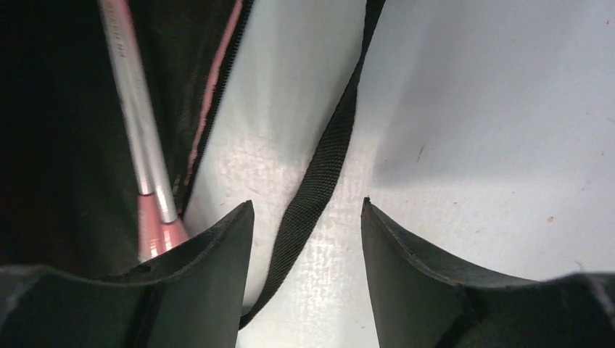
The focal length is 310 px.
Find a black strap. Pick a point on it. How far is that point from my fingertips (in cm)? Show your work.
Where the fingertips would meet: at (306, 209), depth ≈ 14.9 cm
Black strap: at (308, 203), depth ≈ 17.4 cm
Forward = object depth − fingertip depth = 17.4 − 14.9 = 2.5 cm
Right of the fingertips ≈ 0.1 cm
Down from the fingertips ≈ -0.1 cm
Distance = √(forward² + right² + down²) = √(2.5² + 0.1² + (-0.1)²) = 2.5 cm
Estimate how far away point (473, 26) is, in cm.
11.4
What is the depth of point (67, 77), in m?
0.160
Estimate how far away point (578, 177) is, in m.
0.133
